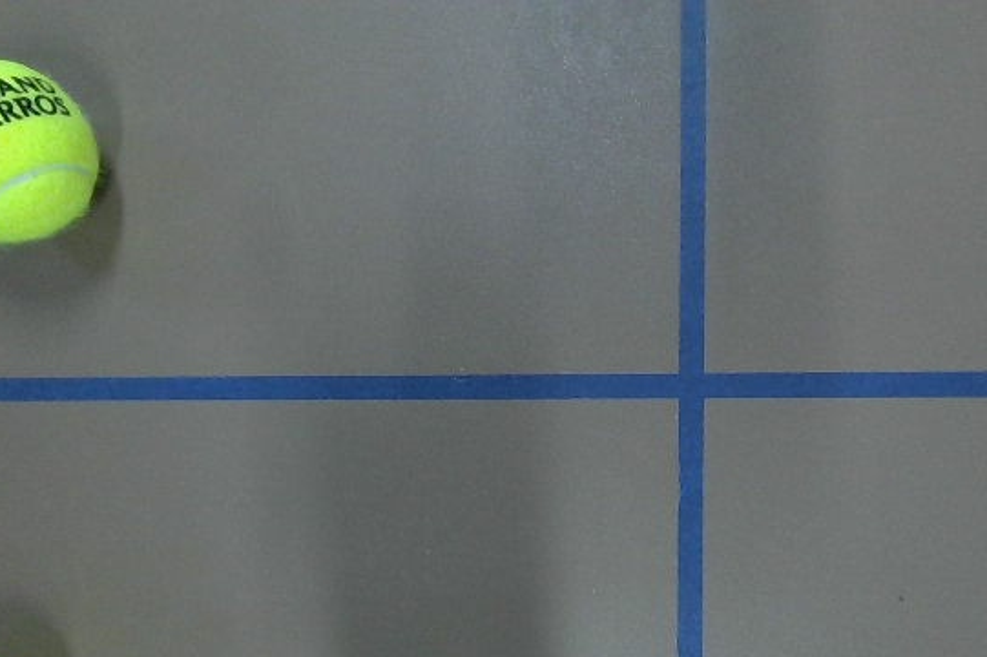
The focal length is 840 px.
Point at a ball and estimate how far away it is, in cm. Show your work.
Pixel: (26, 156)
Edges: (25, 66), (25, 241)
Apparent size = 241 - 66 = 175 px
Actual size ≈ 6.4 cm
Distance from the camera = focal length · actual size / apparent size = 840 · 6.4 / 175 = 30.7 cm
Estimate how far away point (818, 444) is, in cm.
33.4
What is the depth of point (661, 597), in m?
0.340
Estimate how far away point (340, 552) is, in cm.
35.1
